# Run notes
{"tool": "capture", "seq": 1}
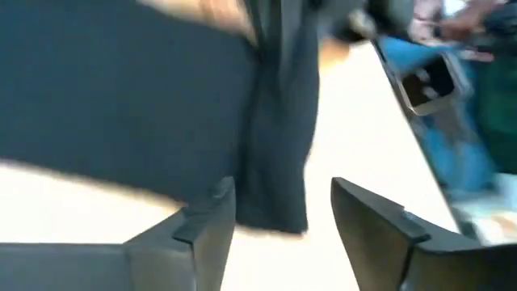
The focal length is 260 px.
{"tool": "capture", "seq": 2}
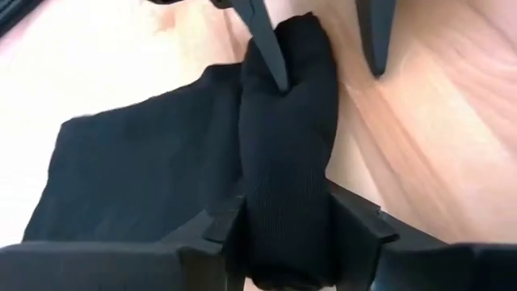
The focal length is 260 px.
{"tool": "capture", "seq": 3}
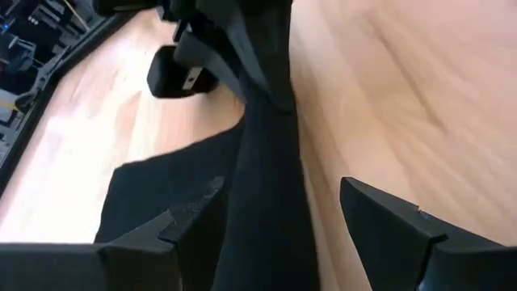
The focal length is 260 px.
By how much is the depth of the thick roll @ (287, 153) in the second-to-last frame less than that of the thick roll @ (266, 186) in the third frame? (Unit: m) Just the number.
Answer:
0.046
